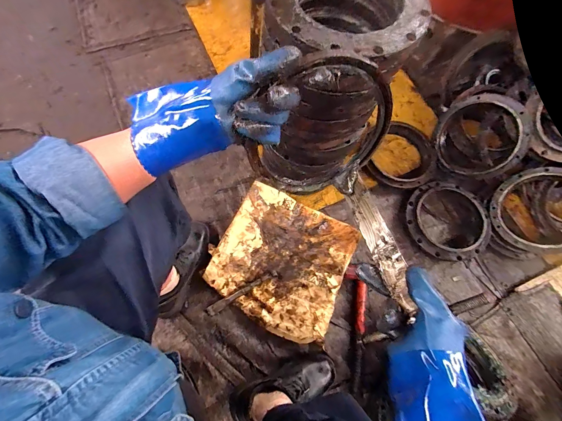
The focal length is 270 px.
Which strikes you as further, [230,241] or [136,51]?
[136,51]

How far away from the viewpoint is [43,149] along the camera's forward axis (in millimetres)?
285

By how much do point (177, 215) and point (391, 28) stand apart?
424mm

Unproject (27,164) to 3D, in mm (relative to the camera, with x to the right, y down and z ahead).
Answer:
(-255, -47, 275)

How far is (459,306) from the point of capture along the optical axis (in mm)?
292

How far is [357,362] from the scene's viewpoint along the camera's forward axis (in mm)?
698

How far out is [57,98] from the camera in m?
0.98

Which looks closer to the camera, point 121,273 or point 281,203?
point 121,273

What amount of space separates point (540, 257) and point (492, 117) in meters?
0.44

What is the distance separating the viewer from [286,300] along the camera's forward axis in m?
0.73

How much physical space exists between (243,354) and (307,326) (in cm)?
18.1

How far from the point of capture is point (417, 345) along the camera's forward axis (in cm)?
28.1

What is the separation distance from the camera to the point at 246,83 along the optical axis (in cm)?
28.0

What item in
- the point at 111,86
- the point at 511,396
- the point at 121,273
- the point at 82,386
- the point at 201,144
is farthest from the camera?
the point at 111,86

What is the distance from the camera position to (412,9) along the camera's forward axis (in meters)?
0.41

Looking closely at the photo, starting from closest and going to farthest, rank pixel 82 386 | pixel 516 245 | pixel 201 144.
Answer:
1. pixel 82 386
2. pixel 201 144
3. pixel 516 245

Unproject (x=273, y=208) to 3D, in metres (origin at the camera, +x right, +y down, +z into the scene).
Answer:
(-0.021, -0.005, 0.803)

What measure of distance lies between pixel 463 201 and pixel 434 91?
0.42 metres

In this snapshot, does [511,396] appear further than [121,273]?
Yes

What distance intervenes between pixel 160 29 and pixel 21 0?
750 millimetres

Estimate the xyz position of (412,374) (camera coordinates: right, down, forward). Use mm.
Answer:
(133, 167, 277)

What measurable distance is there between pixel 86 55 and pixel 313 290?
118.0 cm

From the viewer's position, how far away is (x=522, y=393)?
2.192 feet
